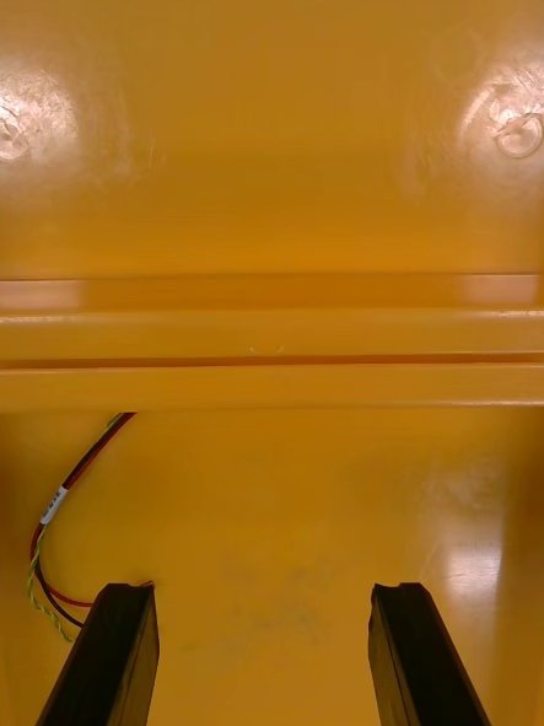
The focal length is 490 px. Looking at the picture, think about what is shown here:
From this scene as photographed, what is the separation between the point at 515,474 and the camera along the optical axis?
240mm

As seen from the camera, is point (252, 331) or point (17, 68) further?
point (17, 68)

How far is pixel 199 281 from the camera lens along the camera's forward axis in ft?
0.668

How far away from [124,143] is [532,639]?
12.81 inches

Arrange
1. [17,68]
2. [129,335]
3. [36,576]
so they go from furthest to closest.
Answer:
[36,576]
[17,68]
[129,335]

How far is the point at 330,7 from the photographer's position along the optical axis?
0.608 ft

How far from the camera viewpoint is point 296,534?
0.804 ft

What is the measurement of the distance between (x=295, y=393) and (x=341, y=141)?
0.363 feet

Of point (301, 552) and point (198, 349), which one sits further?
point (301, 552)

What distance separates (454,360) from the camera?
0.156 metres

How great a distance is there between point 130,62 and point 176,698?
32.0 cm

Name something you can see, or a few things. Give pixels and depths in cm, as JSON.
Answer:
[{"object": "yellow bin", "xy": [276, 155], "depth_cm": 19.9}]

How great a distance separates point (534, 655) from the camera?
270 mm

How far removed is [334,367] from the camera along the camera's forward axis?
15.5cm

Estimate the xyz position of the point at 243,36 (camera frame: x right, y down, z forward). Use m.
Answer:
(-0.011, -0.128, 0.187)

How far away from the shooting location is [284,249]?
0.209 meters

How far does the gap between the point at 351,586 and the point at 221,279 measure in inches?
6.79

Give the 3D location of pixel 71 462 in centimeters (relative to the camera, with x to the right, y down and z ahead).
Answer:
(-9.6, 4.8, 23.1)
